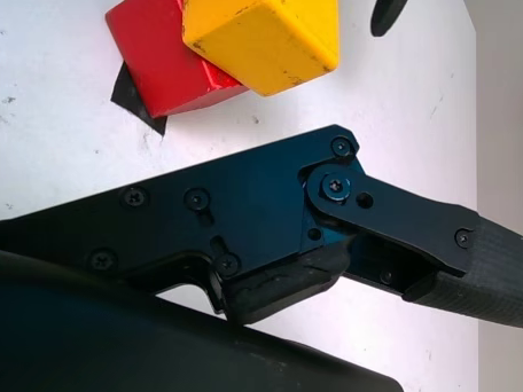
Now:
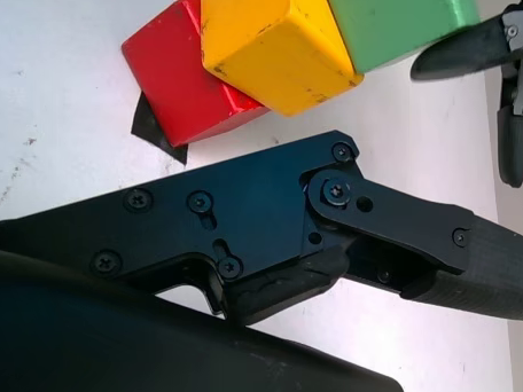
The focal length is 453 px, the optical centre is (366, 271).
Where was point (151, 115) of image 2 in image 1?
[132, 84]
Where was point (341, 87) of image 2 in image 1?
[316, 72]
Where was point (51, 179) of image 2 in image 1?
[27, 138]
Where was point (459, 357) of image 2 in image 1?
[426, 345]
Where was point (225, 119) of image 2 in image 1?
[203, 95]
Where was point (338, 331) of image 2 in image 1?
[306, 309]
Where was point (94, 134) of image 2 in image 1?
[74, 99]
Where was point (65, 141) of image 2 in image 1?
[44, 103]
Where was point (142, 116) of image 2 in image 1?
[123, 85]
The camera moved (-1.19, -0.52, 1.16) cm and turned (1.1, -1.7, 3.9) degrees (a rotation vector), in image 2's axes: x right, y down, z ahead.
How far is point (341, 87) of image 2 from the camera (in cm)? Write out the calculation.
In image 1: (316, 72)
Lens distortion: small
Without the rotation = (316, 72) rotated by (-1.1, 1.7, -3.9) degrees = (317, 86)
Disparity in x = 317 − 341 = -24 px
Pixels from centre = 317 − 366 = -49 px
Depth = (focal length × move right − pixels from centre × move ahead) / disparity = (453 × (-1.19) − (-49) × 1.16) / (-24) = (-539.07 − (-56.84)) / (-24) = -482.23 / (-24) = 20.1 cm
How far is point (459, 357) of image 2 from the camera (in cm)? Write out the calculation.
In image 1: (426, 345)
Lens distortion: small
Without the rotation = (426, 345) rotated by (-1.1, 1.7, -3.9) degrees = (445, 350)
Disparity in x = 445 − 459 = -14 px
Pixels from centre = 445 − 366 = 79 px
Depth = (focal length × move right − pixels from centre × move ahead) / disparity = (453 × (-1.19) − 79 × 1.16) / (-14) = (-539.07 − 91.64) / (-14) = -630.71 / (-14) = 45.1 cm
